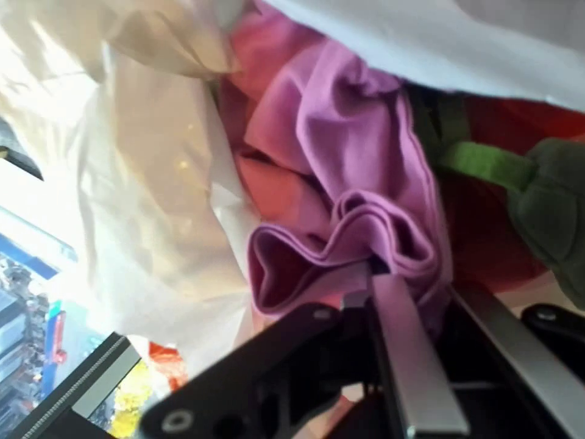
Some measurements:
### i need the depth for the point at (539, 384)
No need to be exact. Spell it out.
Eighty-two millimetres.

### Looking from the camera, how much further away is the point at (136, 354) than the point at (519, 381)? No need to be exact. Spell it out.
One thousand one hundred thirty-one millimetres.

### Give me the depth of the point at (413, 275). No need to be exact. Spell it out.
One hundred thirty millimetres.

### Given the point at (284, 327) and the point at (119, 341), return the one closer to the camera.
The point at (284, 327).

